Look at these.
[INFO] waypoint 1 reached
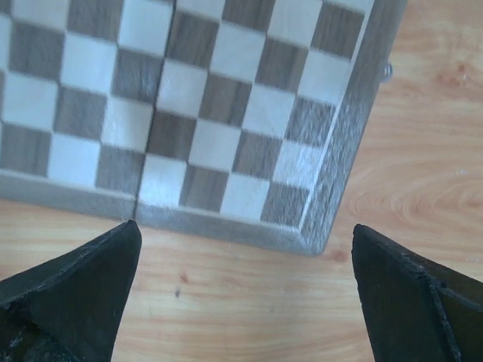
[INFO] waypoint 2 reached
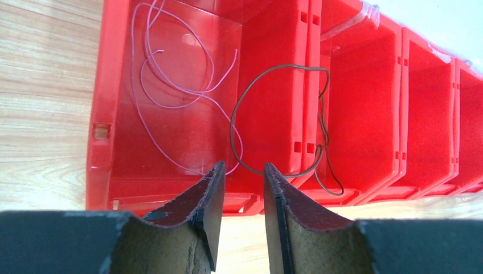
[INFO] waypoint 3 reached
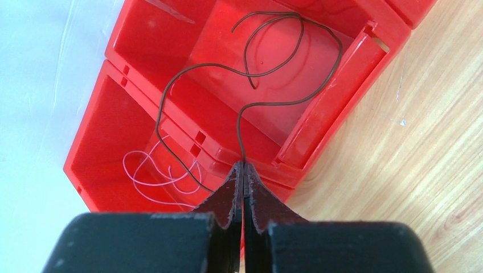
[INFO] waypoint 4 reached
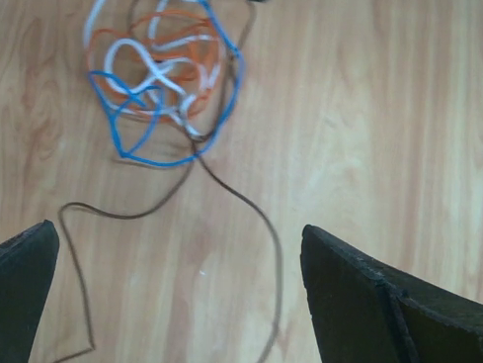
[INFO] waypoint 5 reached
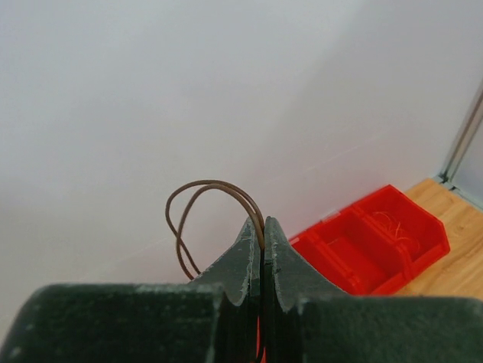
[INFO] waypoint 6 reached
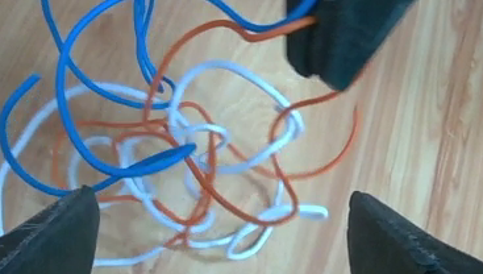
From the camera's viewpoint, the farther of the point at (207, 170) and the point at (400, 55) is the point at (400, 55).
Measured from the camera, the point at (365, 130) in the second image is 9.7 inches away.
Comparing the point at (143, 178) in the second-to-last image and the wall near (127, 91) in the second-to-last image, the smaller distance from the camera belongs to the wall near (127, 91) in the second-to-last image.
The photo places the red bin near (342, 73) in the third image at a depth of 5.5 inches.
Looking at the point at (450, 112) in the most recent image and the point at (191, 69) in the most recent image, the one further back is the point at (450, 112) in the most recent image.
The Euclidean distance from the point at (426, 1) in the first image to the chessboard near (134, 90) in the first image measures 8.5 inches.
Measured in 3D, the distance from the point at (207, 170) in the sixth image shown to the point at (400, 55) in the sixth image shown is 5.5 inches.
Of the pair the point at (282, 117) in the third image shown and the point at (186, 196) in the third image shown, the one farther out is the point at (186, 196) in the third image shown.
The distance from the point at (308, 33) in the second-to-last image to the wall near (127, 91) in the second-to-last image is 8.8 inches.
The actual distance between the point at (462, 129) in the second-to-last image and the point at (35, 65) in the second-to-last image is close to 34.4 inches.
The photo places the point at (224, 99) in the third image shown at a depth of 9.1 inches.
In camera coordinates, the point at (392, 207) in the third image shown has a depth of 6.6 inches.
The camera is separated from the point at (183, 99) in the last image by 10.3 inches.
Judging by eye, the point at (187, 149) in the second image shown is 7.9 inches from the camera.
